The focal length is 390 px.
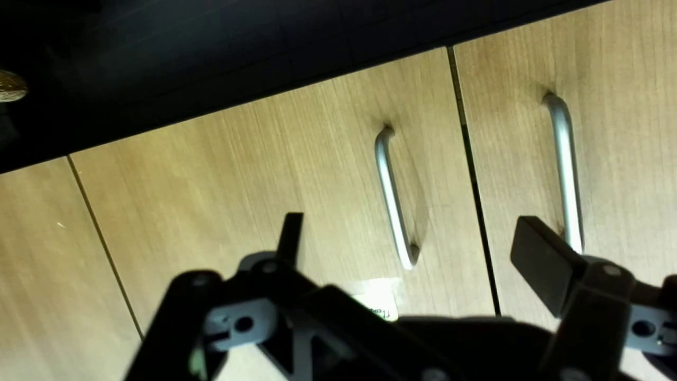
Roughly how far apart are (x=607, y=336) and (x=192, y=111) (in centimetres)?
75.7

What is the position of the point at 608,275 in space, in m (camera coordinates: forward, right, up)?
(0.113, 0.078, -0.024)

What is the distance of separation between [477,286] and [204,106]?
1.973 feet

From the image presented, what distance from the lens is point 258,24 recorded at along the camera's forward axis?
64.1 cm

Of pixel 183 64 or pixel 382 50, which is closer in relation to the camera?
pixel 382 50

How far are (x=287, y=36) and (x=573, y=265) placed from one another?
599mm

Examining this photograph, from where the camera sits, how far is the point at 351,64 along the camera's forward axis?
615 mm

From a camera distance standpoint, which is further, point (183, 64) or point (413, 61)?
point (183, 64)

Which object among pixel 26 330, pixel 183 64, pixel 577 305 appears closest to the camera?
pixel 577 305

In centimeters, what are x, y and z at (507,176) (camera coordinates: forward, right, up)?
(27.5, 11.9, 1.1)

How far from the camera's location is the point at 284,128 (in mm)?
320

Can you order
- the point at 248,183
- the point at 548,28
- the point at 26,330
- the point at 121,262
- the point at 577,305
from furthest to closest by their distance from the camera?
the point at 26,330, the point at 121,262, the point at 248,183, the point at 548,28, the point at 577,305

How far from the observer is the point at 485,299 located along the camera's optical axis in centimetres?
30.4

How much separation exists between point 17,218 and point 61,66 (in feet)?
1.65

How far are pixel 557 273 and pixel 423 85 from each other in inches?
7.09

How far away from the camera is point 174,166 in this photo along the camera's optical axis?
366mm

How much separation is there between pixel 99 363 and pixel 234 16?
548 mm

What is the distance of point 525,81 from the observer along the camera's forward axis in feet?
0.85

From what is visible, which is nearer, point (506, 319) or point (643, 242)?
point (506, 319)

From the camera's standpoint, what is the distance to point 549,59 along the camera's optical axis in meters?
0.25

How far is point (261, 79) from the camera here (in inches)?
26.35

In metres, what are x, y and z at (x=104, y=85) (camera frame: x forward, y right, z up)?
(0.783, -0.472, 0.213)

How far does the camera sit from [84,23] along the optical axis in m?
0.75
